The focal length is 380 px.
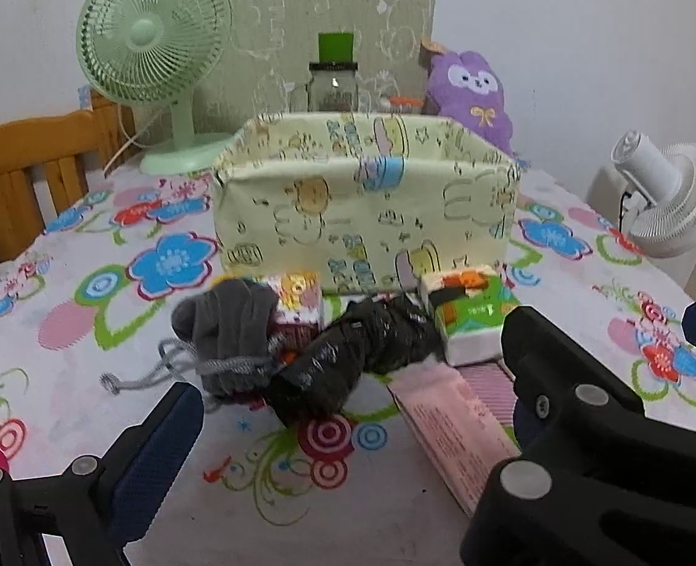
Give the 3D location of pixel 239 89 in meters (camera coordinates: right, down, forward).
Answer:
(-0.194, -0.342, 0.591)

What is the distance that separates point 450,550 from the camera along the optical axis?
0.12m

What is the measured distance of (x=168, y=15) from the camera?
12.91 inches

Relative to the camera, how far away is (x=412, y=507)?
14.3 centimetres

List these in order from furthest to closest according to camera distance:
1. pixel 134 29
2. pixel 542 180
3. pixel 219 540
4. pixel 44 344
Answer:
pixel 542 180 > pixel 134 29 > pixel 44 344 > pixel 219 540

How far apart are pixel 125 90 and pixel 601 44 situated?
0.89 meters

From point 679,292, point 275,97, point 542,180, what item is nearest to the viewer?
point 679,292

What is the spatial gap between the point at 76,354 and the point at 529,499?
266 mm

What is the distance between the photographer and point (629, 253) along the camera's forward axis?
0.33m

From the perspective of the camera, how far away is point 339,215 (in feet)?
0.73

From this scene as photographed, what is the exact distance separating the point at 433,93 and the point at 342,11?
216 mm

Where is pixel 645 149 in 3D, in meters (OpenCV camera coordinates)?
(0.575, -0.258, 0.532)

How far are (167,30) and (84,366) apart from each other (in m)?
0.38

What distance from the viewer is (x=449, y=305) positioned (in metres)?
0.22

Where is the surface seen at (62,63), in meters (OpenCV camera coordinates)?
(-0.557, -0.420, 0.485)

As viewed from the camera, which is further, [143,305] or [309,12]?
[309,12]

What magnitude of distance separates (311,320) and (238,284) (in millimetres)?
46

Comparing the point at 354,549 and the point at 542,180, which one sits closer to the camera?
the point at 354,549

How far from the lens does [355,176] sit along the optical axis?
0.21m

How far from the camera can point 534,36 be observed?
21.96 inches

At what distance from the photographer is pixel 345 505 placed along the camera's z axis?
14.4 centimetres

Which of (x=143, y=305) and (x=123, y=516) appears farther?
(x=143, y=305)

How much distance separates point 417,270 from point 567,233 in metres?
0.22
